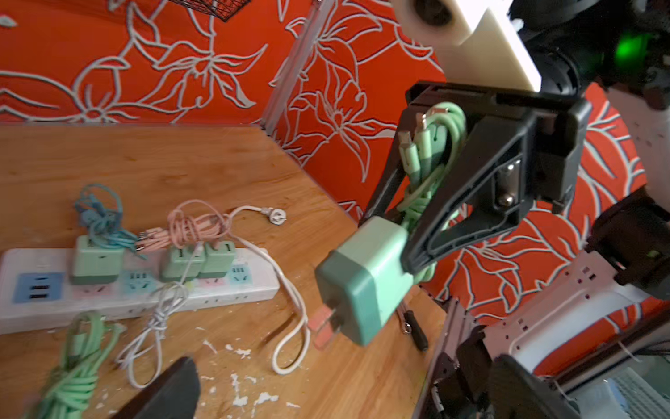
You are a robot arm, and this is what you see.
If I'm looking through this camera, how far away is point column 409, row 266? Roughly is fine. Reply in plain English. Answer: Point column 409, row 266 appears at a camera distance of 144 millimetres.
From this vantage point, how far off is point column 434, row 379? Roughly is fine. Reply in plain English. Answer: Point column 434, row 379 is at a depth of 550 millimetres.
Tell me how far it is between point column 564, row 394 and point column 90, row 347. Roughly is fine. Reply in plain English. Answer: As the crow flies, point column 564, row 394 to point column 90, row 347 is 897 millimetres.
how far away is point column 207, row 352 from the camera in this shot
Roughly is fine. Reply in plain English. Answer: The distance between the lens and point column 207, row 352 is 388 millimetres.
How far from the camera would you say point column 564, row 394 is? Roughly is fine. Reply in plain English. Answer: The camera sees point column 564, row 394 at a depth of 689 millimetres.
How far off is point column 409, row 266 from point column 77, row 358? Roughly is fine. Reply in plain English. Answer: From point column 77, row 358 to point column 409, row 266 it is 230 millimetres.
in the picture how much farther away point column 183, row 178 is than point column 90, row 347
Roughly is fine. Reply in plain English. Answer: The depth of point column 183, row 178 exceeds that of point column 90, row 347 by 366 millimetres.
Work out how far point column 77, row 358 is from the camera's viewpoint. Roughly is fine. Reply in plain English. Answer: Seen from the camera, point column 77, row 358 lies at a depth of 212 millimetres.
